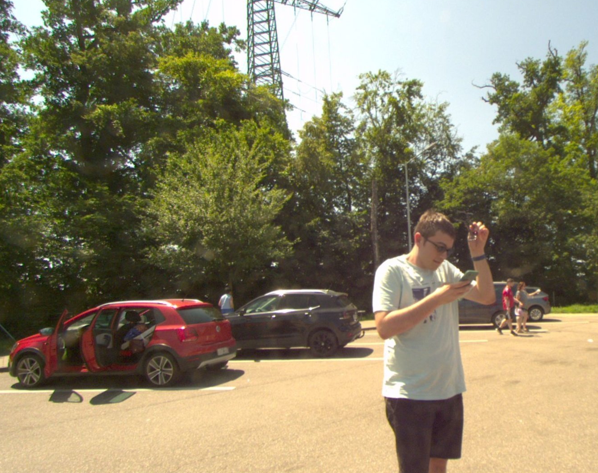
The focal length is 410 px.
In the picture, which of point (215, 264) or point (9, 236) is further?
point (215, 264)

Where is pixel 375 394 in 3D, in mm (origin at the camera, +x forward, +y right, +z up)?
(1930, 380, -777)

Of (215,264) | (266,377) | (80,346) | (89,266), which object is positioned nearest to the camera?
(80,346)

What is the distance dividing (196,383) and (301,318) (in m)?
2.58

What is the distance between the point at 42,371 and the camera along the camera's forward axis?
8151 mm

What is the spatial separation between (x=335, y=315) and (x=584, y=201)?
2399 cm

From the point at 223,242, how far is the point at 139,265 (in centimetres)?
716

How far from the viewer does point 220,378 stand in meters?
8.58

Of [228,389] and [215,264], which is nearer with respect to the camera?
[228,389]

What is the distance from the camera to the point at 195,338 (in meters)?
7.60

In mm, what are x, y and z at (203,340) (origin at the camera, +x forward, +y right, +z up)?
(7715, -1570, -1857)

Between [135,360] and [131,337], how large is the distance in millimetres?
416

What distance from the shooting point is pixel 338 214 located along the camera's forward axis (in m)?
29.5

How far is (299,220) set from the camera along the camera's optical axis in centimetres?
2705

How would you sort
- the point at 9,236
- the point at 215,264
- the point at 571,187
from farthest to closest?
the point at 571,187 > the point at 215,264 > the point at 9,236

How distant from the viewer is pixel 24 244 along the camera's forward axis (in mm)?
15225

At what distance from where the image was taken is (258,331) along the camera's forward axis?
9.94 meters

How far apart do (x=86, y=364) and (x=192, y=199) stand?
40.5ft

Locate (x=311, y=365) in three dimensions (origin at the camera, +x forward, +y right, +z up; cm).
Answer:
(928, 32, -291)

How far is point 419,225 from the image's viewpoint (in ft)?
94.8

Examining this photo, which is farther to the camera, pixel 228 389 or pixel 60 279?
pixel 60 279

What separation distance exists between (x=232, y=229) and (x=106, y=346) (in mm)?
9508

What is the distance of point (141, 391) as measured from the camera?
26.3ft
